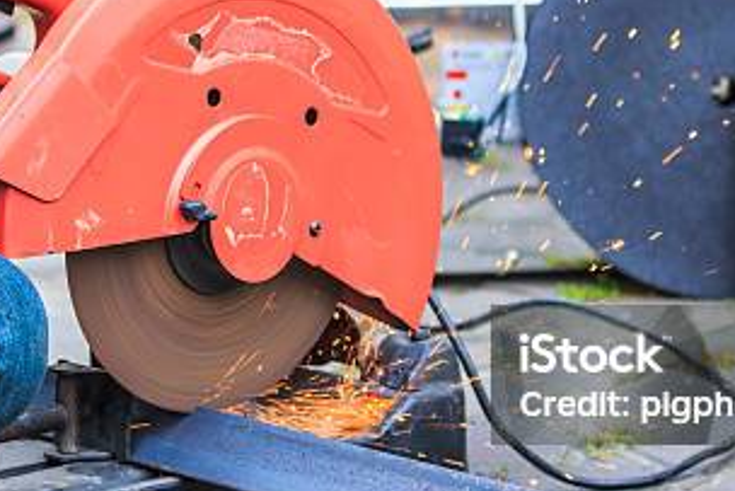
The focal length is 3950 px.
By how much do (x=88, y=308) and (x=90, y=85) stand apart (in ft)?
1.16

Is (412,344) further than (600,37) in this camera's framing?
No

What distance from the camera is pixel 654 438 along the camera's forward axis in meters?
6.11

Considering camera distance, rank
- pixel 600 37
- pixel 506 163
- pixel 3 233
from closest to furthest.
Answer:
pixel 3 233 < pixel 600 37 < pixel 506 163

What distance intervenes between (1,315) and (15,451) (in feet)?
2.89

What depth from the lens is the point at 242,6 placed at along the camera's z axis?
15.9 ft

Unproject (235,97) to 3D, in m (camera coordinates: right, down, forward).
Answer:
(-0.16, -0.18, 4.85)

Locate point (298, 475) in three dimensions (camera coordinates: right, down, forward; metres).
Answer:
(-0.08, 0.28, 4.76)

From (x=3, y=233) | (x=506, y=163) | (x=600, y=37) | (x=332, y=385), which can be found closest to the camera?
(x=3, y=233)

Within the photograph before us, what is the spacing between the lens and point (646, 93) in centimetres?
693

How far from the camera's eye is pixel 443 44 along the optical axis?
7698 millimetres

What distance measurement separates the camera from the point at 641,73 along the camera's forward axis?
6.93 m

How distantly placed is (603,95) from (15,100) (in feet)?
8.22

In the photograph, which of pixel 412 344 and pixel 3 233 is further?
pixel 412 344

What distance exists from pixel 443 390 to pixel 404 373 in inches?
3.6

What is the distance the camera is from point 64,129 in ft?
14.9

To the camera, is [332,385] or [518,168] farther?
[518,168]

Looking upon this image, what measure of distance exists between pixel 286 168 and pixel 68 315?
2.14 m

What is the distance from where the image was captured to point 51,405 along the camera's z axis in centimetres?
504

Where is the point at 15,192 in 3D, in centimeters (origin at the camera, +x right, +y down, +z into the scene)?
(-40, -6, 452)

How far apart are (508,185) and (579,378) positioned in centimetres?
185

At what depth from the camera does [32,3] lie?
466 centimetres

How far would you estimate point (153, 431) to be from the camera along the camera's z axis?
4.99 meters
